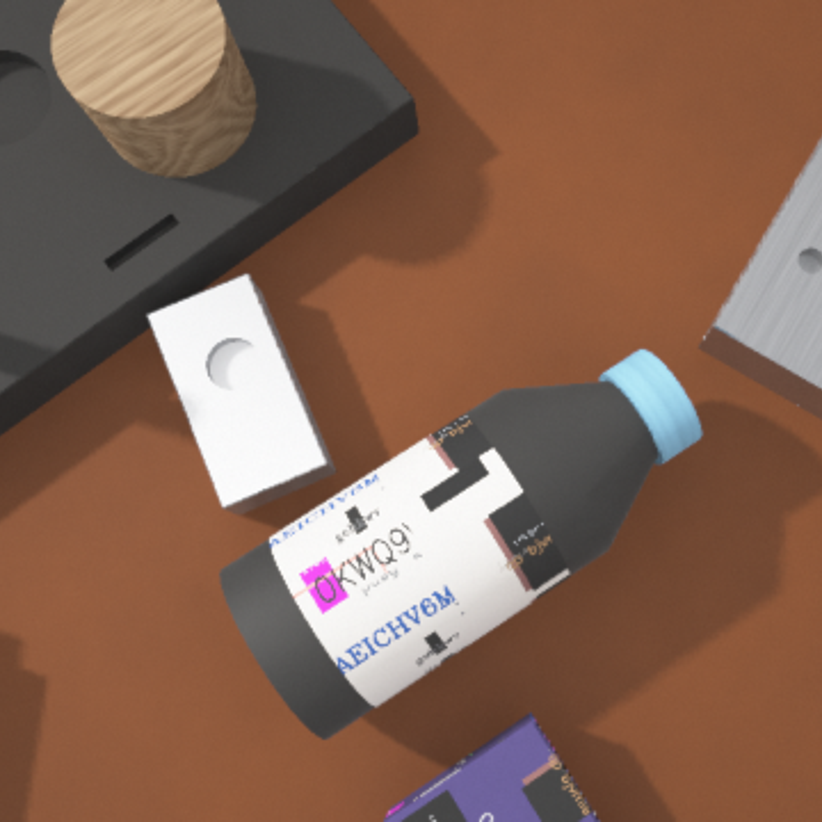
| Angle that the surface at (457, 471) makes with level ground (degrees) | 25 |
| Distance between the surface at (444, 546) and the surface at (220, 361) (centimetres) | 9.6 |
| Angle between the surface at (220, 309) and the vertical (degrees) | 90 |
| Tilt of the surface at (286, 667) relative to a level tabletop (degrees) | 15 |
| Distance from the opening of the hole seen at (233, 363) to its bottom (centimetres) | 0.5 |
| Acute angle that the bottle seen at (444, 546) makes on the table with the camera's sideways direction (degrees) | 32 |
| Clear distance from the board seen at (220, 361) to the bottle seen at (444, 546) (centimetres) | 1.2 |
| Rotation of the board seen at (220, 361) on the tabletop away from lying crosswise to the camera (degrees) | 67 |
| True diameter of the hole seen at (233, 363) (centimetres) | 1.6 |
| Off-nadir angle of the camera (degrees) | 13 |
